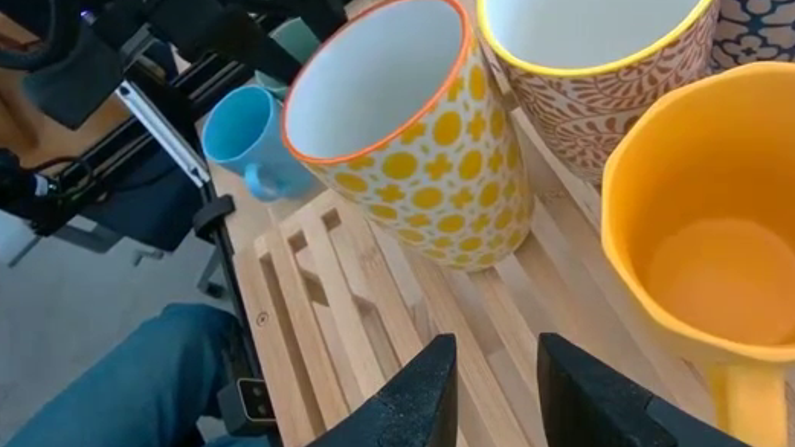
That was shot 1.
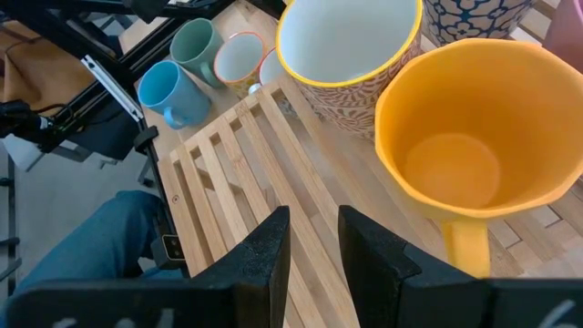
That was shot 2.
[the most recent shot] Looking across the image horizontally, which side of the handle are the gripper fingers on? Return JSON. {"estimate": "left"}
